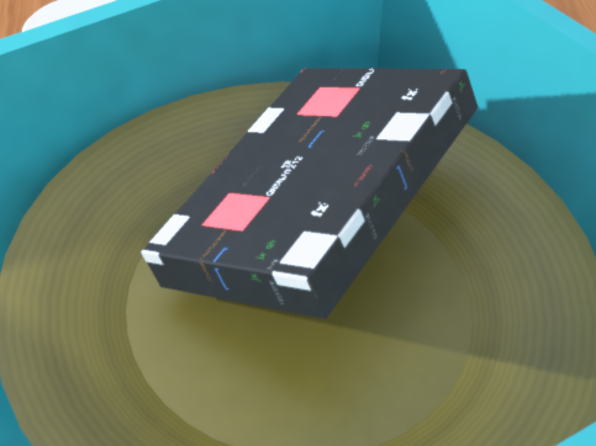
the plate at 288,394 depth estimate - 17 in
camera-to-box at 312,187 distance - 17 in
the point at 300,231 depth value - 16 in
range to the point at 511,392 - 17 in
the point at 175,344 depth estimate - 18 in
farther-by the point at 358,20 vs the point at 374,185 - 7 in
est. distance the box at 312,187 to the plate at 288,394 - 3 in
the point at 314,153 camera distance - 18 in
